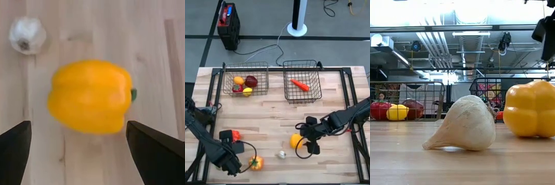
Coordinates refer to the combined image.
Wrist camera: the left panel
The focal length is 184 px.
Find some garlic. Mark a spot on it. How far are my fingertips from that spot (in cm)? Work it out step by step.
Where the fingertips would meet: pixel (84, 130), depth ≈ 10.9 cm
Garlic: pixel (27, 35), depth ≈ 20.8 cm
Ahead = object depth - fingertip depth = 20.8 - 10.9 = 9.9 cm
Right of the fingertips ≈ -5.6 cm
Down from the fingertips ≈ -9.1 cm
Total distance = √(ahead² + right² + down²) = √(9.9² + (-5.6)² + (-9.1)²) = 14.6 cm
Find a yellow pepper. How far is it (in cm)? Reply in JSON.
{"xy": [91, 96], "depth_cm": 16.0}
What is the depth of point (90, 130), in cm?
17.3
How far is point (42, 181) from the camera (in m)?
0.227
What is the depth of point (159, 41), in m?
0.222
